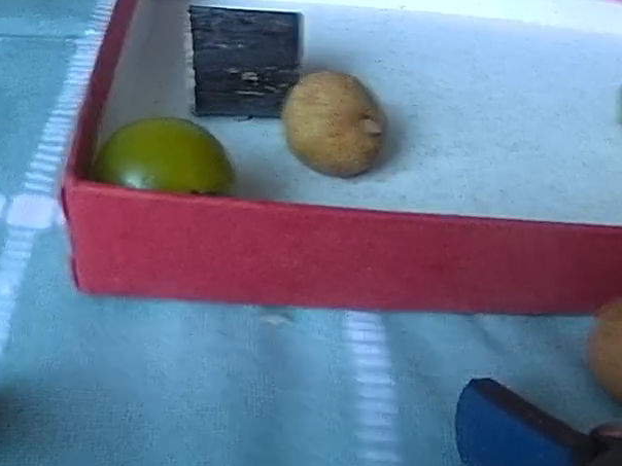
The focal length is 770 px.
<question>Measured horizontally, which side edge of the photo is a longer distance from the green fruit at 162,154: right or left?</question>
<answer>right</answer>
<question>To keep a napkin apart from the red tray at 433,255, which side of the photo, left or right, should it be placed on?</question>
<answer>left</answer>
